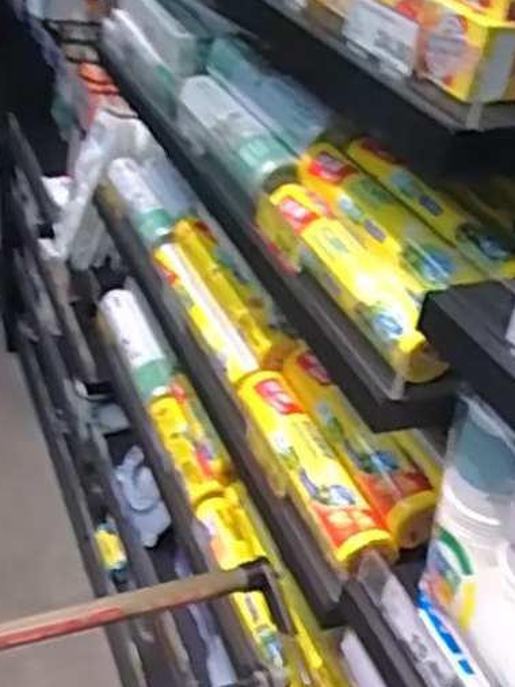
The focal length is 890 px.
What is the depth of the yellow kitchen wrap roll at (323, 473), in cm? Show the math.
Edge pixels: (243, 378), (363, 553)
True size ≈ 20.9 cm
Apparent size = √((363 − 243)² + (553 − 378)²) = 212 px
Distance = focal length × true size ÷ apparent size = 890 × 20.9 ÷ 212 = 87.7 cm
